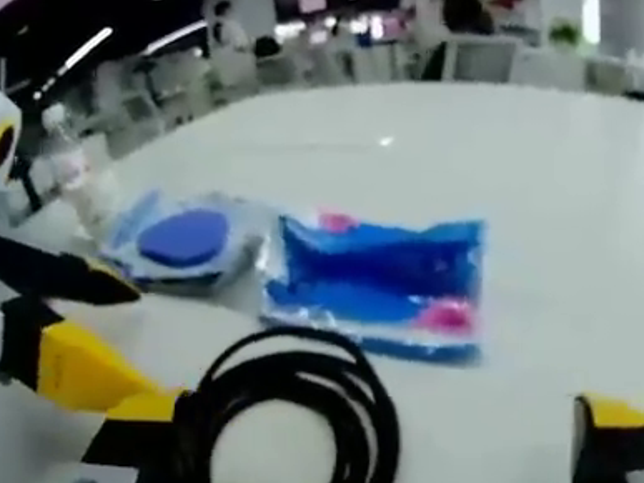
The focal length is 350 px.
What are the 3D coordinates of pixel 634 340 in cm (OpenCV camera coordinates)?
(16.5, 5.5, 12.8)

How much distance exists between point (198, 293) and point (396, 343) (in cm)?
15.2

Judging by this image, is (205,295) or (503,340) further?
(205,295)

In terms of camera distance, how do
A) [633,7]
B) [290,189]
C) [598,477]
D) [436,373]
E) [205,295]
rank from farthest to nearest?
[633,7], [290,189], [205,295], [436,373], [598,477]

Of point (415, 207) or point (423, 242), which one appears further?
point (415, 207)

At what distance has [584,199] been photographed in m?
0.254

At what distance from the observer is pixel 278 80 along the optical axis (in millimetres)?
2877

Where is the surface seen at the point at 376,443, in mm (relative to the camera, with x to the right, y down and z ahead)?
(20, 83, 127)

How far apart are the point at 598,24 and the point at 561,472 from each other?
535.7 cm

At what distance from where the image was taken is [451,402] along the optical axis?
0.139m

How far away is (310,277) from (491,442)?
0.467ft

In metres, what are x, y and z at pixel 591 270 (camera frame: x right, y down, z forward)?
(0.174, 0.019, 0.181)

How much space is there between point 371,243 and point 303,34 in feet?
12.044

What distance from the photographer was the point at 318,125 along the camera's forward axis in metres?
0.607

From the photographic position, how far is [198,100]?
3785 mm

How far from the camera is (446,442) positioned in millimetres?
124

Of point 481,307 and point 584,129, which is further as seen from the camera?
point 584,129

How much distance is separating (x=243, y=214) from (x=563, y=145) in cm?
39.5

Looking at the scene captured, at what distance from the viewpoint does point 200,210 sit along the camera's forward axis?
1.117 ft

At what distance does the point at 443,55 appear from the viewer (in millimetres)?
1528

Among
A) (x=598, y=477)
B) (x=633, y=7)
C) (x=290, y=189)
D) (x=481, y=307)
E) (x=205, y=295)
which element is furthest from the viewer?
(x=633, y=7)

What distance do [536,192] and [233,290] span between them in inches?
10.75

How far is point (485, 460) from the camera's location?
0.364ft
